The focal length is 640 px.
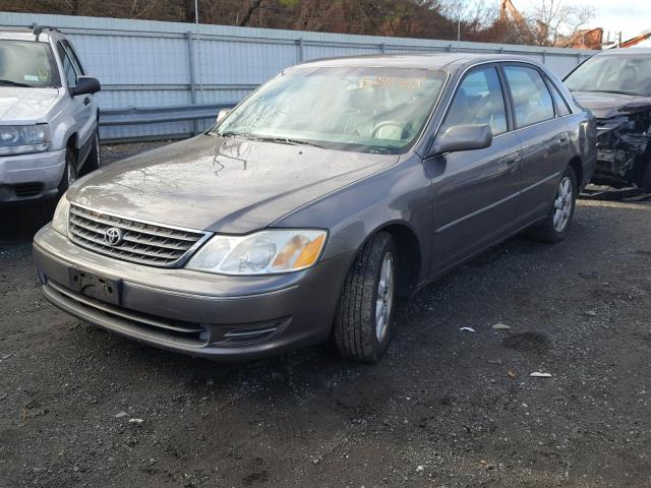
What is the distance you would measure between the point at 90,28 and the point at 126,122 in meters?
2.92

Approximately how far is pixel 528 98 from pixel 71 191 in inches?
140

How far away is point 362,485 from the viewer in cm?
252

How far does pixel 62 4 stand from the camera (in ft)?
63.8

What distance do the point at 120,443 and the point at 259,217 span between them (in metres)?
1.15

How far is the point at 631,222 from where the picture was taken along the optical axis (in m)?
6.91

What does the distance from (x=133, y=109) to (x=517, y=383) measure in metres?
9.06

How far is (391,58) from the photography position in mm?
4602

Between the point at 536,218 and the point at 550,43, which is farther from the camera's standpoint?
the point at 550,43

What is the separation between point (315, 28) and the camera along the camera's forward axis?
2731 cm

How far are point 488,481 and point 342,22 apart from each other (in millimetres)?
29733

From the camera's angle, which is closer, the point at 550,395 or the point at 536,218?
the point at 550,395

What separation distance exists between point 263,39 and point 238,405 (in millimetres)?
13105

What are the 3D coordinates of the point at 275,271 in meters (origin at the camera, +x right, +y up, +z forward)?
(-0.22, -0.12, 2.87)

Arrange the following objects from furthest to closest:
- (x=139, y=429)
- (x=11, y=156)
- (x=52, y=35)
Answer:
(x=52, y=35), (x=11, y=156), (x=139, y=429)

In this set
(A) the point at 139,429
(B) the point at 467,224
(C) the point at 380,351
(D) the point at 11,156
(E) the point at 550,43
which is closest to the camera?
(A) the point at 139,429

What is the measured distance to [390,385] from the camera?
3.26 m

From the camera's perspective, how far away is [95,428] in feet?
9.34

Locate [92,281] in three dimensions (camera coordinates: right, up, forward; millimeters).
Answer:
(-1106, -176, 3043)

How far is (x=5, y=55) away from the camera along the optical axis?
6.40 meters

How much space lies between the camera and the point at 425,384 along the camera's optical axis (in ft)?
10.8

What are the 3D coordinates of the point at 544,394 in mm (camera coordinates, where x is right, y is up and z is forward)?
(1102, -759, 3229)

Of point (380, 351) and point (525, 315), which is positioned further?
point (525, 315)
